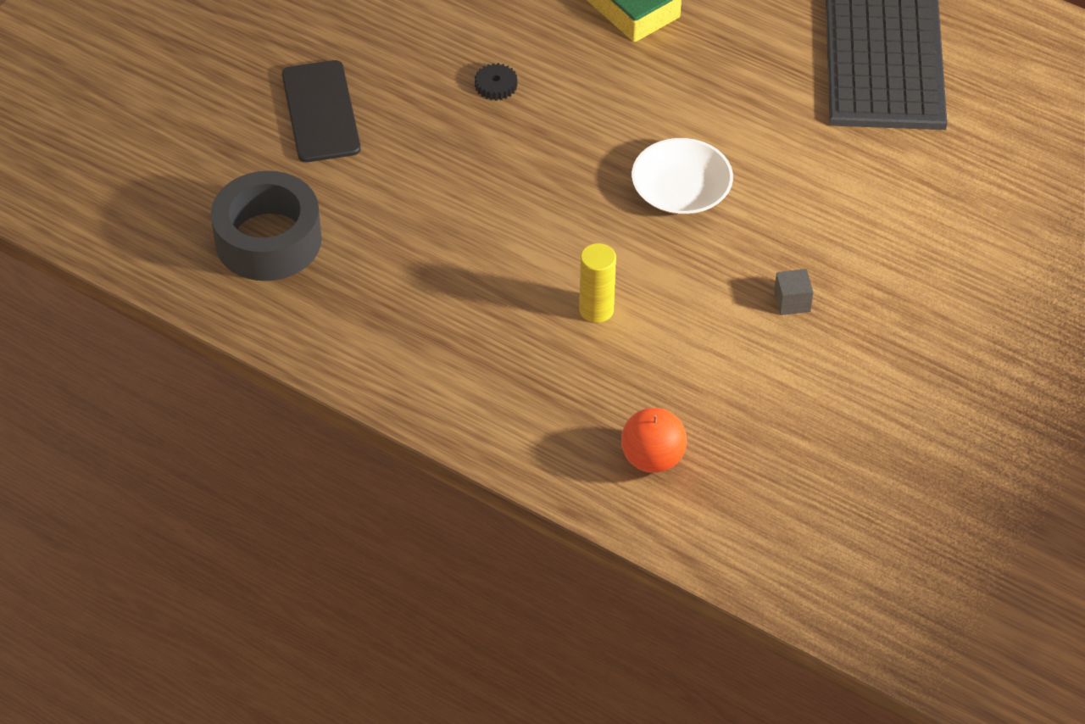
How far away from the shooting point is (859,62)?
9.472 feet

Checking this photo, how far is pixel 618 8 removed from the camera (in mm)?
2916

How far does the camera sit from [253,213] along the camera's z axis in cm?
275.8

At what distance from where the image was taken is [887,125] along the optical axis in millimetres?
2843

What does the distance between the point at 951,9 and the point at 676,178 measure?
42.6 centimetres

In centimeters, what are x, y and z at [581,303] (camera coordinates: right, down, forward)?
(4.1, -6.2, 266.2)

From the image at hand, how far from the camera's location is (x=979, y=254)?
2.73 metres

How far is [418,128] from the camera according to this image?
2.84m

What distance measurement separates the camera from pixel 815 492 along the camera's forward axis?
100.05 inches

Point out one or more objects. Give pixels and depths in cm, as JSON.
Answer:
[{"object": "cube", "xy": [793, 292], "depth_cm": 265.9}, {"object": "gear", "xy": [496, 81], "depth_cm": 287.3}]

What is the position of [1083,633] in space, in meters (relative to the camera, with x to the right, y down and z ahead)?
(0.519, 0.261, 2.442)

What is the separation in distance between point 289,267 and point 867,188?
638 mm

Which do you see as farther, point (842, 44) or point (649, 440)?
point (842, 44)

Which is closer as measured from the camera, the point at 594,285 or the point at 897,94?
the point at 594,285

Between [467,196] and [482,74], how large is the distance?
0.17 meters

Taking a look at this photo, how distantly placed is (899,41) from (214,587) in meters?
1.12

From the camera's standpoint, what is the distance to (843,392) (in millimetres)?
2619
